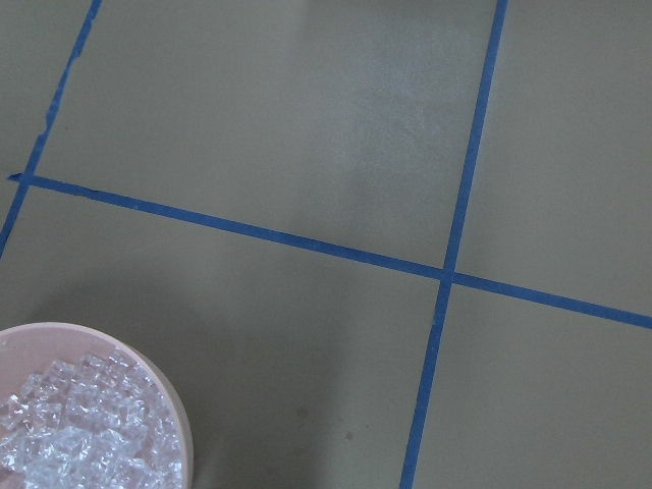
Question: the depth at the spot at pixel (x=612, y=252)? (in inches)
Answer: 16.3 inches

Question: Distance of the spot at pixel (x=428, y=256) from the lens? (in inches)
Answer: 16.4 inches

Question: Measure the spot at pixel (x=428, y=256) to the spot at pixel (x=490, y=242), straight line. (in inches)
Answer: 2.2 inches

